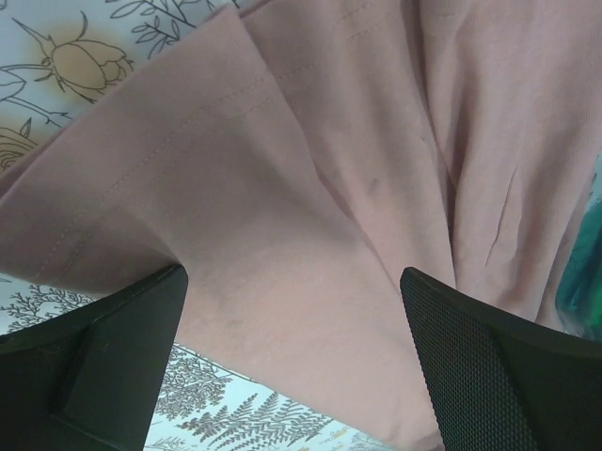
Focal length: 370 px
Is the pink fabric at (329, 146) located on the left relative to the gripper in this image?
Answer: No
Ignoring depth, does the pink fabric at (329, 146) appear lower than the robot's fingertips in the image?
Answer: No.
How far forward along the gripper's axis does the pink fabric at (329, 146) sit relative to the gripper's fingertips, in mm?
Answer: 28 millimetres ahead.
